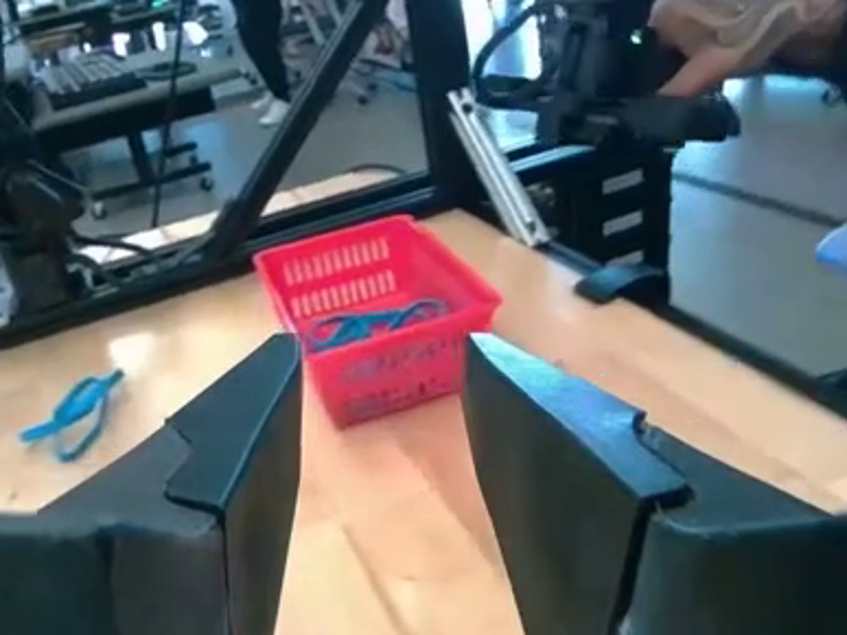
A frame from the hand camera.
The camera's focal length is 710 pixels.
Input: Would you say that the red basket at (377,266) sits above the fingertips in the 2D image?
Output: Yes.
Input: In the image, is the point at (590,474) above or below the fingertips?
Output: Below.
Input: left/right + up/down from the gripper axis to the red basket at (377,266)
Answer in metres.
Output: Right: 0.027 m, down: 0.125 m.
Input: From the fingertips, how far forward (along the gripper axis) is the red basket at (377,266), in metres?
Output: 0.374 m.
